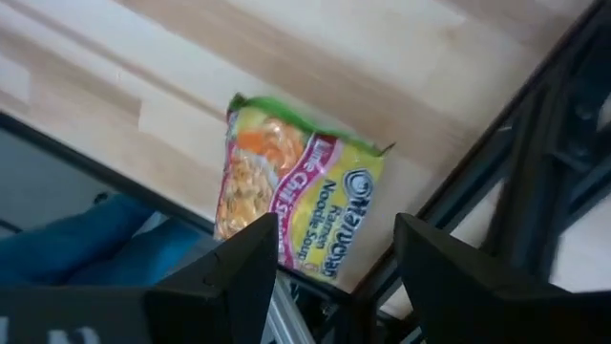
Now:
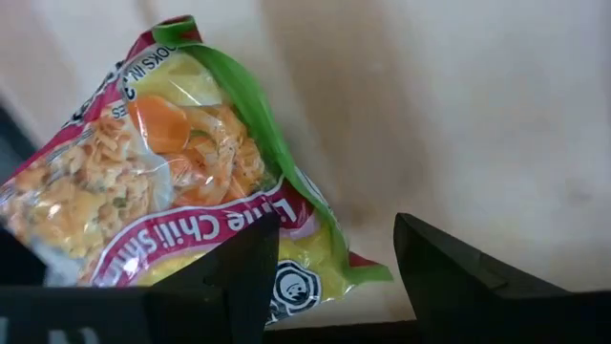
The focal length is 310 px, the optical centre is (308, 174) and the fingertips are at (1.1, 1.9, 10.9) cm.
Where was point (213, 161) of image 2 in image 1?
[281, 145]
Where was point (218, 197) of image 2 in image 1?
[293, 161]
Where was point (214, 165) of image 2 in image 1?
[282, 146]
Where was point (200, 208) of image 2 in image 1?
[291, 172]
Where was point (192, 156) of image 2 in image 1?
[271, 146]
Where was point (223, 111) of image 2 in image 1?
[271, 120]
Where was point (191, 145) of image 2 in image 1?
[268, 141]
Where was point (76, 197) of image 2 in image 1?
[242, 204]
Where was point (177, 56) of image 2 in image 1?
[242, 111]
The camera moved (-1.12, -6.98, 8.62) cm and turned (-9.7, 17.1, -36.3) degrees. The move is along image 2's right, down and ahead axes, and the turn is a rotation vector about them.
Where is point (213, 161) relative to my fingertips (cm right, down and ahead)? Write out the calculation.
In image 1: (281, 145)
Lens distortion: small
With the camera's turn undone = (281, 145) rotated by (9.7, -17.1, 36.3) degrees = (229, 48)
Parallax in y = 48 - 161 = -113 px
Pixels from centre = 48 - 174 = -126 px
Depth = (focal length · move down - pixels from centre · move ahead) / parallax = (310 · (-6.98) - (-126) · 8.62) / (-113) = (-2163.8 - (-1086.12)) / (-113) = -1077.68 / (-113) = 9.5 cm
Right of the camera = (x - centre x) · depth / focal length = (213 - 308) · 9.5 / 310 = -2.9 cm
Down from the camera = (y - centre y) · depth / focal length = (161 - 174) · 9.5 / 310 = -0.4 cm
From the fingertips = (right, down, depth) - fingertips = (-2.9, -0.4, 9.5) - (1.1, 1.9, 10.9) = (-4.0, -2.3, -1.4) cm
Between the fingers? no
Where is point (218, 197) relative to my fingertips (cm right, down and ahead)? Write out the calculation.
In image 1: (293, 161)
Lens distortion: small
With the camera's turn undone = (293, 161) rotated by (9.7, -17.1, 36.3) degrees = (230, 72)
Parallax in y = 72 - 197 = -125 px
Pixels from centre = 72 - 174 = -102 px
Depth = (focal length · move down - pixels from centre · move ahead) / parallax = (310 · (-6.98) - (-102) · 8.62) / (-125) = (-2163.8 - (-879.24)) / (-125) = -1284.56 / (-125) = 10.3 cm
Right of the camera = (x - centre x) · depth / focal length = (218 - 308) · 10.3 / 310 = -3.0 cm
Down from the camera = (y - centre y) · depth / focal length = (197 - 174) · 10.3 / 310 = 0.8 cm
From the fingertips = (right, down, depth) - fingertips = (-3.0, 0.8, 10.3) - (1.1, 1.9, 10.9) = (-4.1, -1.1, -0.6) cm
Between the fingers? maybe
